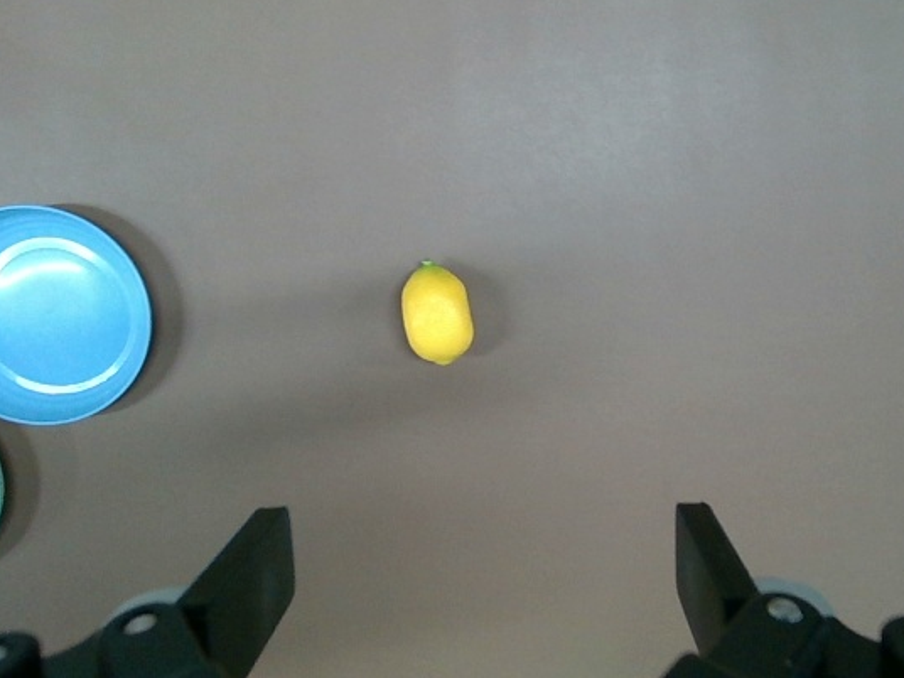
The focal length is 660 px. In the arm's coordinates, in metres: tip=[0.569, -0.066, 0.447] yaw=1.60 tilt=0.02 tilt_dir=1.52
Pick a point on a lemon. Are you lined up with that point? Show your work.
Lemon: at (435, 314)
Spot straight below the gripper: (504, 284)
Offset right in the image: about -0.055 m
Offset up in the image: about -0.015 m
Image right, in the arm's axes = (cos(yaw), sin(yaw)) = (cos(1.60), sin(1.60)) = (-0.029, 1.000)
Image up, in the arm's axes = (-sin(yaw), cos(yaw)) = (-1.000, -0.029)
Move = offset right * image right + offset up * image up = -0.055 * (-0.029, 1.000) + (-0.015) * (-1.000, -0.029) = (0.017, -0.055) m
Target = tip + move = (0.569, -0.066) + (0.017, -0.055) = (0.586, -0.121) m
Length of the move = sqrt(0.017^2 + (-0.055)^2) = 0.058 m
Lined up (within 0.02 m)? 0.058 >= 0.02, so no
